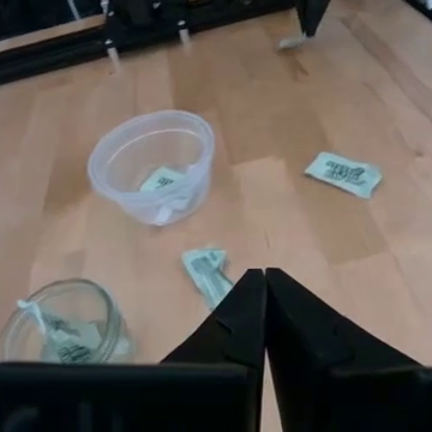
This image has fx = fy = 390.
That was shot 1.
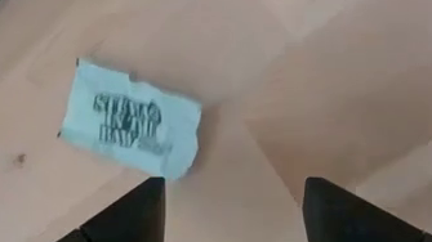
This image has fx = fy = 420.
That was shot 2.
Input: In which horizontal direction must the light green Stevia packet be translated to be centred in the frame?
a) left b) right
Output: b
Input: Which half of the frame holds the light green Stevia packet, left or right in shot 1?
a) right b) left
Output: a
